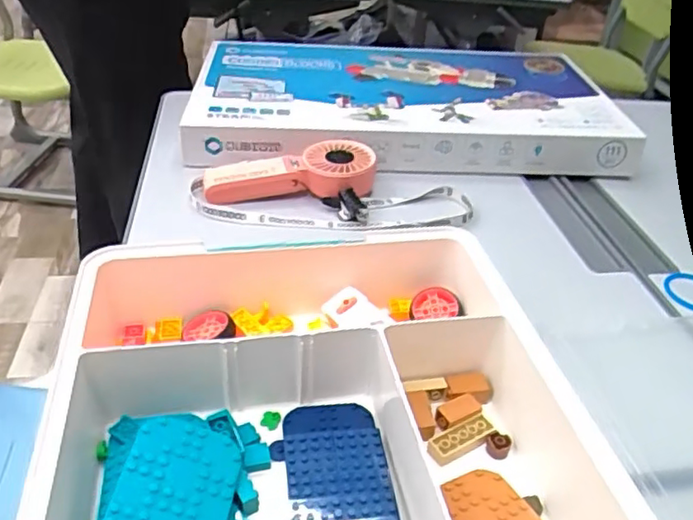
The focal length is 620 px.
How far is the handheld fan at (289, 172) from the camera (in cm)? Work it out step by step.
Endpoints: (203, 174), (377, 165)
Actual size ≈ 19.0 cm
Apparent size = √((377 − 203)² + (174 − 165)²) = 174 px
Distance = focal length × actual size ÷ apparent size = 620 × 19.0 ÷ 174 = 67.7 cm
